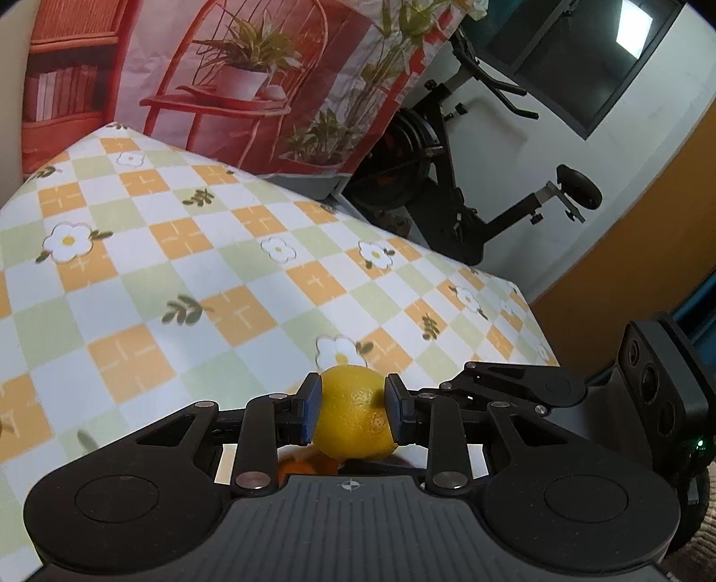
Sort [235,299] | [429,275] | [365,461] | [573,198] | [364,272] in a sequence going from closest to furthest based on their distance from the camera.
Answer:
1. [365,461]
2. [235,299]
3. [364,272]
4. [429,275]
5. [573,198]

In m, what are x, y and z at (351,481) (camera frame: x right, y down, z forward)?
(0.000, 0.033, 0.056)

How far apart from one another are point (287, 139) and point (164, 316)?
2.885 feet

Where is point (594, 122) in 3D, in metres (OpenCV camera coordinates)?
(1.085, -0.804, 1.038)

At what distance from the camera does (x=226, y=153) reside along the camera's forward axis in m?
0.828

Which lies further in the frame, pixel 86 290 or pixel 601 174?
pixel 601 174

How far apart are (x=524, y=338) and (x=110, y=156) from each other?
2.391 feet

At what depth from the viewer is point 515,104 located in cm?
118.3

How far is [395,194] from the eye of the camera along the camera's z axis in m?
1.399

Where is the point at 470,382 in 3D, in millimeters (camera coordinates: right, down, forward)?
(77, 52, 204)

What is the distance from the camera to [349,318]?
36.6 centimetres

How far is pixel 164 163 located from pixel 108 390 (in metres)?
0.322

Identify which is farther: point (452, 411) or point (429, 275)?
point (429, 275)

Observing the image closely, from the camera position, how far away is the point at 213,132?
734 millimetres

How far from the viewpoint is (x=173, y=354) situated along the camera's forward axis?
9.24 inches

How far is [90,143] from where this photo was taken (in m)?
0.318

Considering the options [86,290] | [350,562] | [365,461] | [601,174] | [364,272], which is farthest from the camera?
[601,174]

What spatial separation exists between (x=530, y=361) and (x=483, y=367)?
0.380m

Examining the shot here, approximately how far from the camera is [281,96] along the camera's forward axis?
2.589ft

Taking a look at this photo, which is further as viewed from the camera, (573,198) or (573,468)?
(573,198)

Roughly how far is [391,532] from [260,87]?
927 millimetres

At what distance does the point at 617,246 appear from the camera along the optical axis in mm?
709

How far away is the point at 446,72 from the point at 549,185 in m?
0.639
